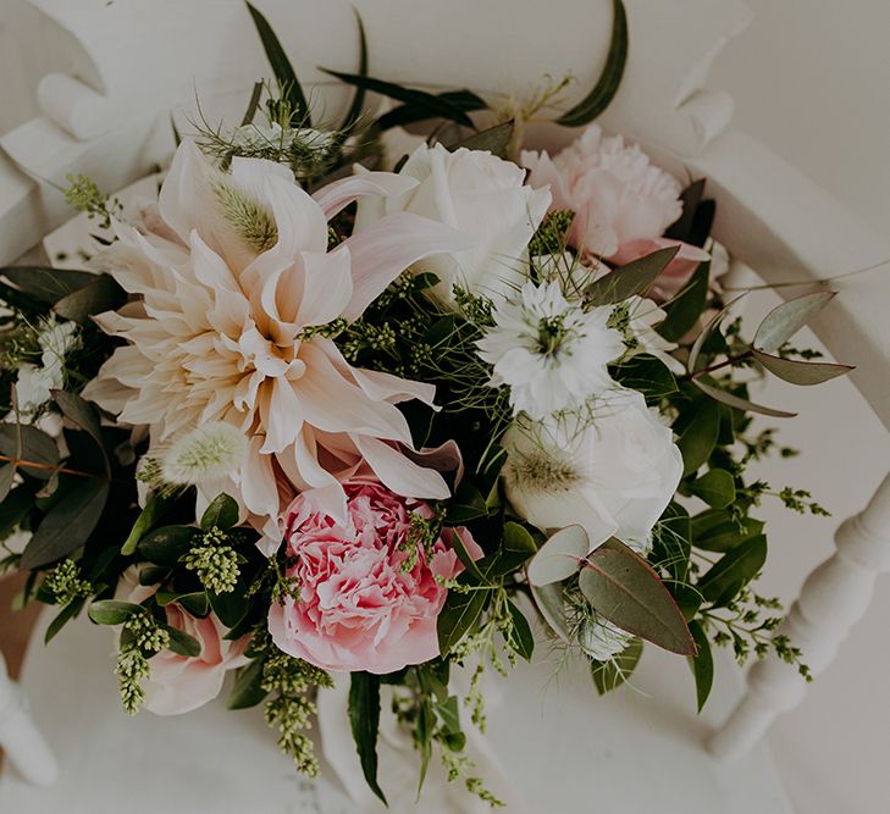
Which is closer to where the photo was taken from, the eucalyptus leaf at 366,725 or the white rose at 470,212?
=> The white rose.
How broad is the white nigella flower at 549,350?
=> 5.1 centimeters.
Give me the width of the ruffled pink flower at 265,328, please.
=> 16.5 centimeters.
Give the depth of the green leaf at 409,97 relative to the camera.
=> 75.1 centimeters.
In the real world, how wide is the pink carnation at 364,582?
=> 8.1 centimeters.
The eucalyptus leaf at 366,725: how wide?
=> 1.4 centimeters.
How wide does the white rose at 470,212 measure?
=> 6.7 centimeters.
